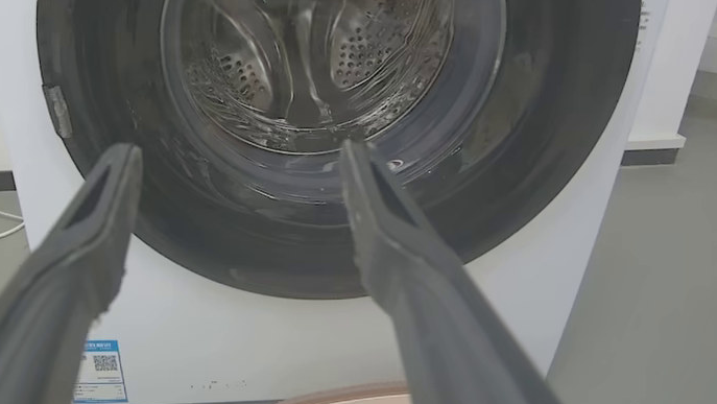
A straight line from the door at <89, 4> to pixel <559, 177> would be 44.0 centimeters long.
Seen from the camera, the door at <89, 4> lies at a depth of 35.3 centimeters.
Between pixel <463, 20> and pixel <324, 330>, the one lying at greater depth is pixel <324, 330>.
